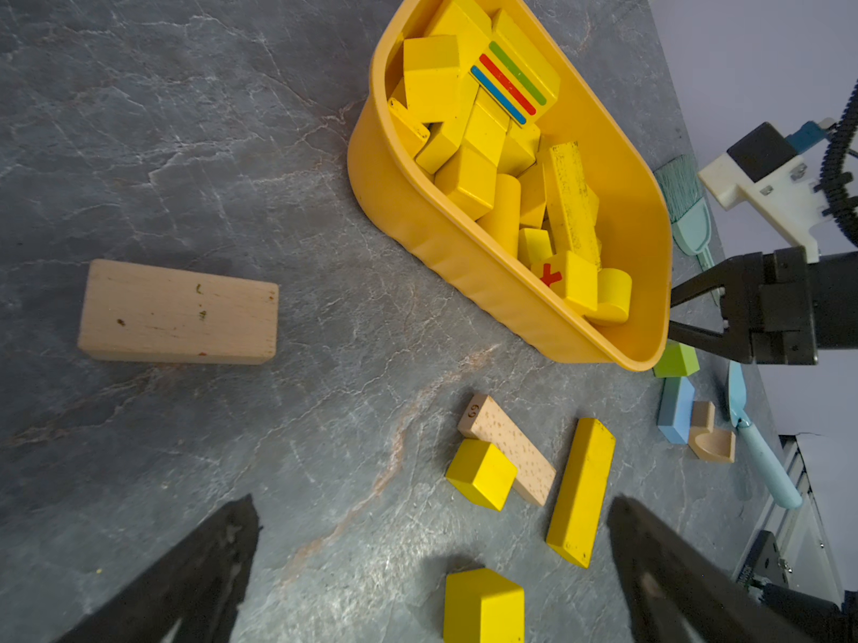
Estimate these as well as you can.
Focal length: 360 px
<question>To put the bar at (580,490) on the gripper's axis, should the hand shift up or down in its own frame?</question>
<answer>down</answer>
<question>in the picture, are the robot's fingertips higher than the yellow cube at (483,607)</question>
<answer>yes</answer>
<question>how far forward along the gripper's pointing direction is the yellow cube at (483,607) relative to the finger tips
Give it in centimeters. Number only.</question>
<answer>3.4</answer>
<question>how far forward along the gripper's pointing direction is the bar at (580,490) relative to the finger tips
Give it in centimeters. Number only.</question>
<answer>10.9</answer>
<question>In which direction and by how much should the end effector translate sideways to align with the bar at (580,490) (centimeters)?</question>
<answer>10.9 right</answer>
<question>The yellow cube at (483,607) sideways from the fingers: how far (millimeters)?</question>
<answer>30 right</answer>
